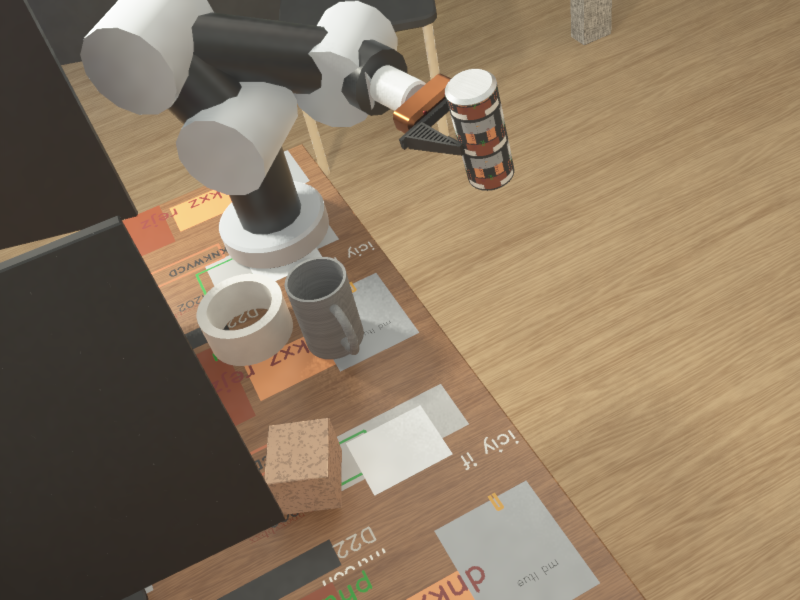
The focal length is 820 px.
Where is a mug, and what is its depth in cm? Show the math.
Position in the image: (327, 310)
Edges: (309, 259), (339, 357)
Apparent span = sqrt((339 - 309)**2 + (357 - 259)**2) = 102 px
Physical span ~ 11.3 cm
Distance from the camera = focal length * physical span / apparent span = 820 * 11.3 / 102 = 90.8 cm
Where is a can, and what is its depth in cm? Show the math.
Position in the image: (480, 128)
Edges: (467, 70), (492, 190)
Apparent span = sqrt((492 - 467)**2 + (190 - 70)**2) = 123 px
Physical span ~ 13.7 cm
Distance from the camera = focal length * physical span / apparent span = 820 * 13.7 / 123 = 91.3 cm
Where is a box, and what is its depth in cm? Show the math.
Position in the image: (304, 466)
Edges: (297, 422), (308, 511)
Apparent span = sqrt((308 - 297)**2 + (511 - 422)**2) = 90 px
Physical span ~ 8.5 cm
Distance from the camera = focal length * physical span / apparent span = 820 * 8.5 / 90 = 77.4 cm
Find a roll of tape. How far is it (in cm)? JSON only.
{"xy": [240, 301], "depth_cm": 97.0}
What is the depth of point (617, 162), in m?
2.334
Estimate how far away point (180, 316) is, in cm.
99.6
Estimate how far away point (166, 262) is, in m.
1.070
